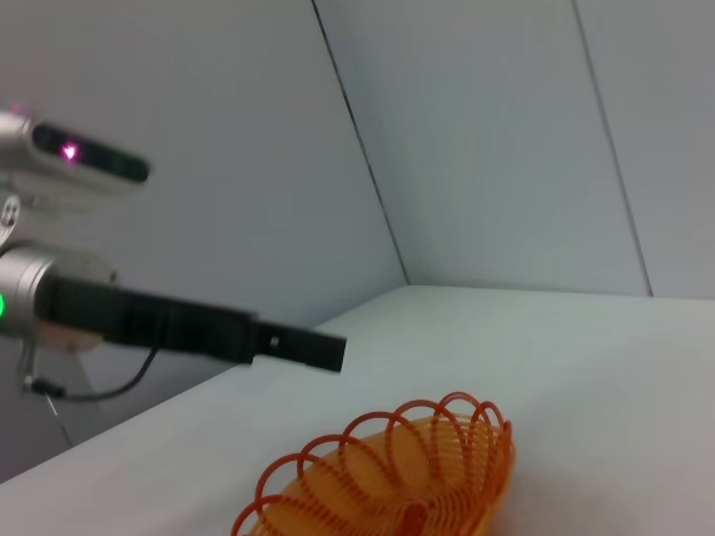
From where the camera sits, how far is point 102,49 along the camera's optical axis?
0.809m

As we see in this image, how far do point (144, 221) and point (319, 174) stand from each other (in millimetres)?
224

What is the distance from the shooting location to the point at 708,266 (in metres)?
0.585

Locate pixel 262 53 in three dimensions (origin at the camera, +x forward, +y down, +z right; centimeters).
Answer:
(90.3, -25.3, -11.2)

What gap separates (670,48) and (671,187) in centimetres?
10.6

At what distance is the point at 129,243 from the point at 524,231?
1.375ft

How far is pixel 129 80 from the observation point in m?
0.824

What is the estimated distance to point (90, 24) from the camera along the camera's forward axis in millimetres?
802

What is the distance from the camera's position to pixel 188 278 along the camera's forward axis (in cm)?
86.1

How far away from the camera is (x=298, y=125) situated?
3.046 feet

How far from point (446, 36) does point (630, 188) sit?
0.817 feet

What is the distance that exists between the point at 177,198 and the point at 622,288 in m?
0.482

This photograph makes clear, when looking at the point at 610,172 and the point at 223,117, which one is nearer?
the point at 610,172

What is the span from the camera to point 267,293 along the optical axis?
909 millimetres

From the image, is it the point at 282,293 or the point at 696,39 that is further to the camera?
the point at 282,293

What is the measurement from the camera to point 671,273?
0.617 m

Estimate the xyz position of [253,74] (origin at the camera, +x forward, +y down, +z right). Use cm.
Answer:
(89.7, -22.6, -12.1)

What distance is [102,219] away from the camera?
2.679 feet

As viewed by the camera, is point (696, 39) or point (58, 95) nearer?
point (696, 39)

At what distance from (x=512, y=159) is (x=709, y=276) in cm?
22.1

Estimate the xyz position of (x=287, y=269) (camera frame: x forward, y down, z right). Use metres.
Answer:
(0.921, 0.002, -0.085)
